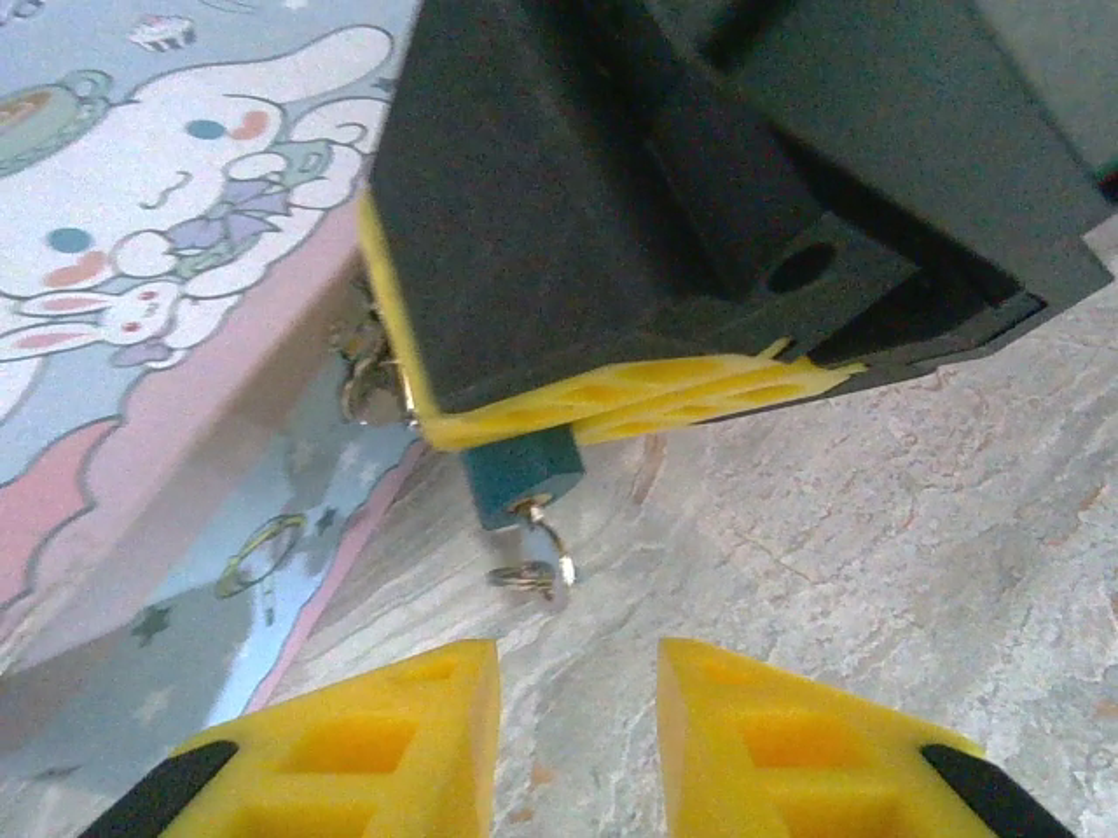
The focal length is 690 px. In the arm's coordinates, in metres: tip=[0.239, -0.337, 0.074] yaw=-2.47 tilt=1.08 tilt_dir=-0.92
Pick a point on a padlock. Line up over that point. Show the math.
Padlock: at (526, 468)
Spot straight below the gripper: (569, 758)
Gap right in the picture ≈ -0.007 m
Gap up in the picture ≈ 0.028 m
Picture right, in the arm's axes = (cos(yaw), sin(yaw)) = (cos(-2.47), sin(-2.47)) = (-0.783, -0.622)
Picture up, in the arm's axes = (-sin(yaw), cos(yaw)) = (0.622, -0.783)
Move = gap right × picture right + gap up × picture up = -0.007 × (-0.783, -0.622) + 0.028 × (0.622, -0.783) = (0.023, -0.018) m
Goal = tip + move = (0.239, -0.337) + (0.023, -0.018) = (0.262, -0.355) m
Length of the move = √(0.023² + (-0.018)²) = 0.029 m
Lined up before moving (within 0.02 m)? 0.029 ≥ 0.02, so no
